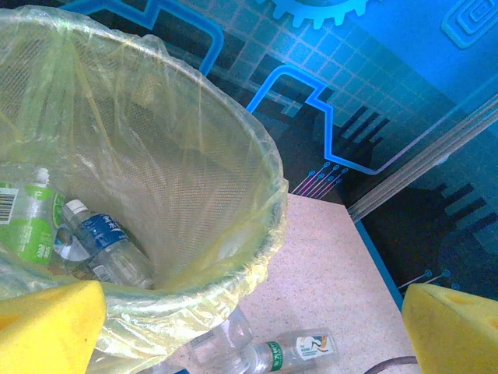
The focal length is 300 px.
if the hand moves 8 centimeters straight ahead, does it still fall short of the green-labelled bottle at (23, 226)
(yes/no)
Yes.
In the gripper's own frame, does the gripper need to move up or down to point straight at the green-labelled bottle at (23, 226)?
Down.
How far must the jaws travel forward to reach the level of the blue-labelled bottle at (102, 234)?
24.5 centimeters.
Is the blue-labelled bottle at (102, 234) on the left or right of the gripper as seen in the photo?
Left.
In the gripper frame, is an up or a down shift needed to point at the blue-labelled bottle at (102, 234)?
Down.
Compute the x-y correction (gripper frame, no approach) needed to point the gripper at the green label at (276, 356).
3.5 centimeters to the right, 34.3 centimeters down.
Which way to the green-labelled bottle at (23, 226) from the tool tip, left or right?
Left.
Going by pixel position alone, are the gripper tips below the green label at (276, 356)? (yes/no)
No.
